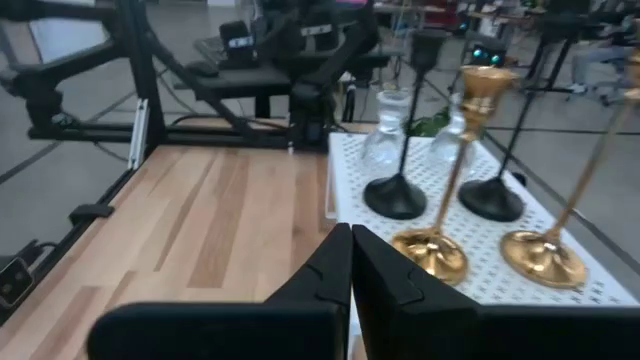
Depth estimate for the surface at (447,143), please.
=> 41.7 cm.
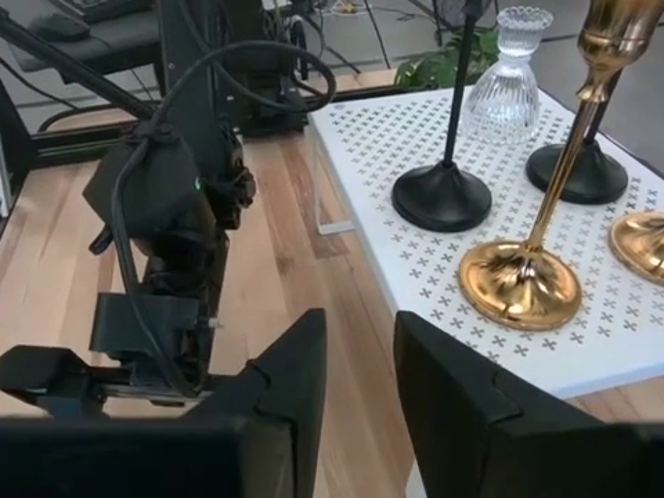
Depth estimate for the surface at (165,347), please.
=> 24.2 cm.
